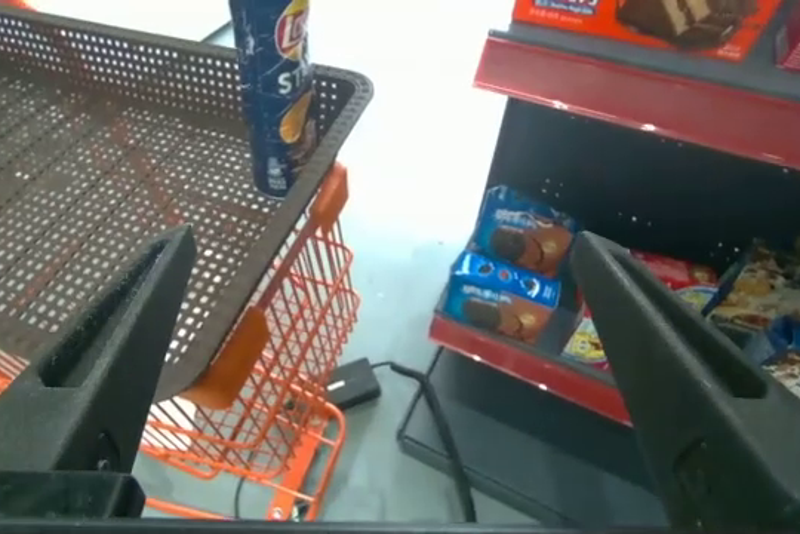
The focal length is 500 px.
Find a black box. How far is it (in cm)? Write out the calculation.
Position in the image: (368, 381)
Edge pixels: (326, 393), (375, 377)
Apparent size = sqrt((375 - 326)**2 + (393 - 377)**2) = 52 px
Actual size ~ 11.9 cm
Distance = focal length * actual size / apparent size = 500 * 11.9 / 52 = 114.4 cm
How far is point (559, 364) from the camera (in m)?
0.655
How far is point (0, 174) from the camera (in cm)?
51.5
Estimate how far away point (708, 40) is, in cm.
36.2
